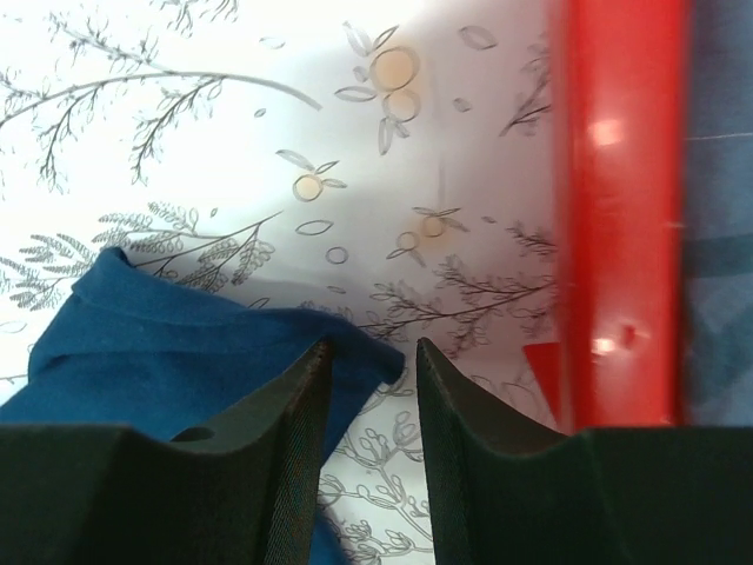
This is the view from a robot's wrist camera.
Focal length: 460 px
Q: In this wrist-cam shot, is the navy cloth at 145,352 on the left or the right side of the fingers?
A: left
